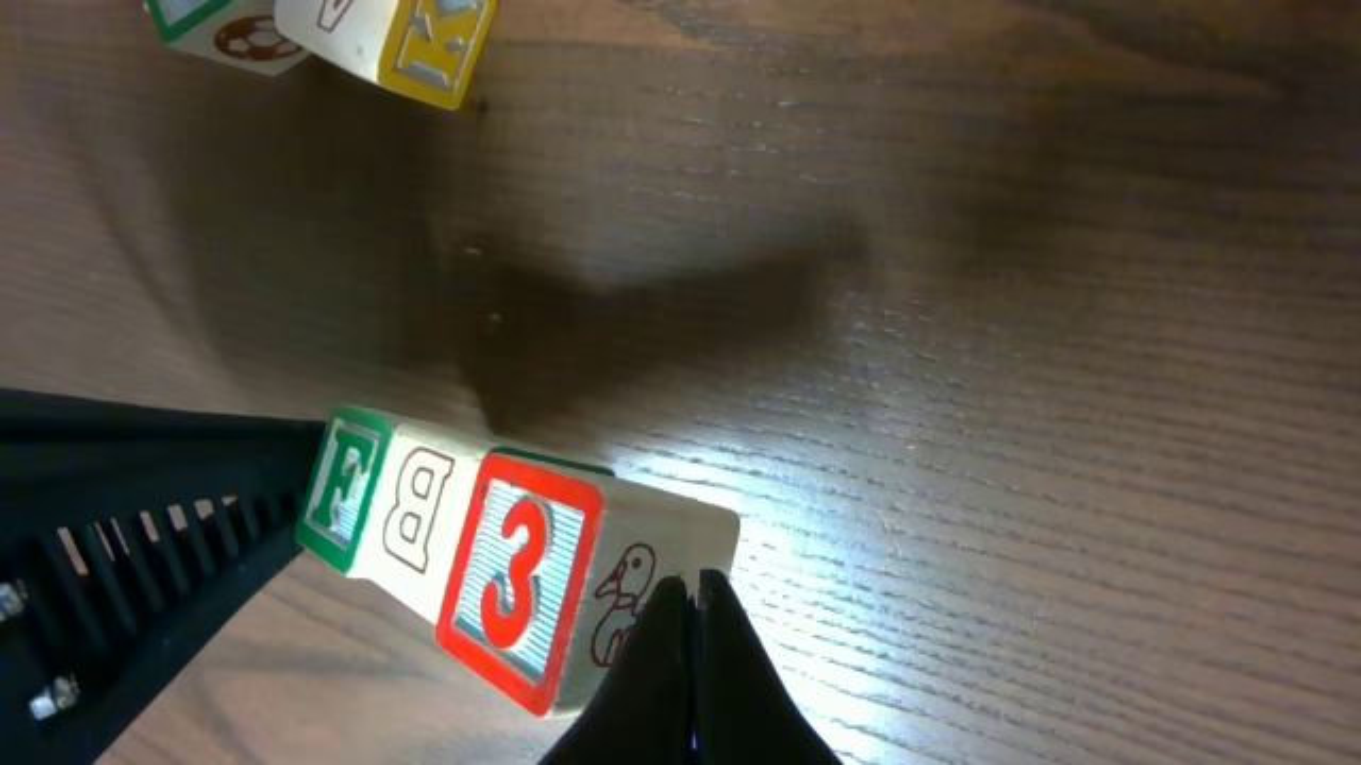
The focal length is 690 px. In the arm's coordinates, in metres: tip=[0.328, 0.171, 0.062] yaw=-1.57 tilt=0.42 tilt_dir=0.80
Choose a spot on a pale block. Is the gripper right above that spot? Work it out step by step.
Pale block: pixel (405, 43)
Spot straight below the gripper: (770, 486)
Gap right in the image ≈ -0.075 m
Gap up in the image ≈ 0.098 m
Image right, in the arm's axes = (cos(yaw), sin(yaw)) = (cos(-1.57), sin(-1.57)) = (0.001, -1.000)
Image up, in the arm's axes = (-sin(yaw), cos(yaw)) = (1.000, 0.001)
Move = gap right × image right + gap up × image up = -0.075 × (0.001, -1.000) + 0.098 × (1.000, 0.001) = (0.098, 0.075) m
New position = tip + move = (0.328, 0.171) + (0.098, 0.075) = (0.426, 0.246) m
Length of the move = √(0.098² + 0.075²) = 0.123 m
Lined up (within 0.02 m)? 0.123 ≥ 0.02, so no
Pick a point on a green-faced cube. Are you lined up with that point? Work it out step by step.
Green-faced cube: pixel (224, 30)
Spot straight below the gripper: (770, 486)
Gap right in the image ≈ -0.127 m
Gap up in the image ≈ 0.107 m
Image right, in the arm's axes = (cos(yaw), sin(yaw)) = (cos(-1.57), sin(-1.57)) = (0.001, -1.000)
Image up, in the arm's axes = (-sin(yaw), cos(yaw)) = (1.000, 0.001)
Move = gap right × image right + gap up × image up = -0.127 × (0.001, -1.000) + 0.107 × (1.000, 0.001) = (0.107, 0.127) m
New position = tip + move = (0.328, 0.171) + (0.107, 0.127) = (0.435, 0.298) m
Length of the move = √(0.107² + 0.127²) = 0.166 m
Lined up (within 0.02 m)? 0.166 ≥ 0.02, so no
